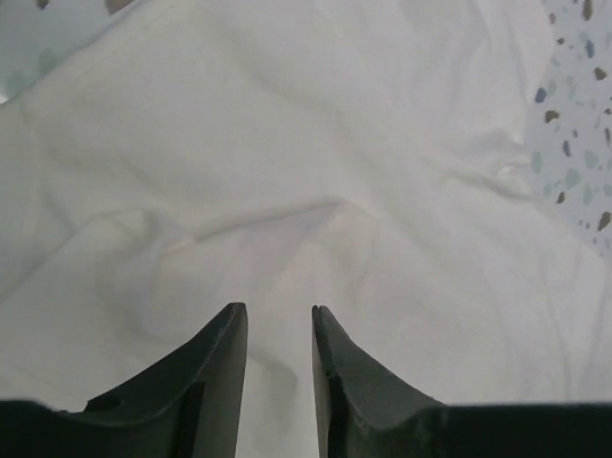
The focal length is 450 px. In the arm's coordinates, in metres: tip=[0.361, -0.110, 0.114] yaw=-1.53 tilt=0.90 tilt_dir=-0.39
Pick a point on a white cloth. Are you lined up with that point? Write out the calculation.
White cloth: at (288, 140)
Where the gripper would land, going straight down: (197, 279)
Error right in the picture ≈ 0.052 m
Error up in the picture ≈ 0.077 m
Picture right, in the arm's axes = (cos(yaw), sin(yaw)) = (cos(-1.53), sin(-1.53)) = (0.041, -0.999)
Picture up, in the arm's axes = (-sin(yaw), cos(yaw)) = (0.999, 0.041)
Move = error right * picture right + error up * picture up = 0.052 * (0.041, -0.999) + 0.077 * (0.999, 0.041) = (0.079, -0.049) m
Target = tip + move = (0.361, -0.110) + (0.079, -0.049) = (0.440, -0.159) m
Length of the move = sqrt(0.079^2 + (-0.049)^2) = 0.093 m
Lined up (within 0.02 m)? 0.093 >= 0.02, so no
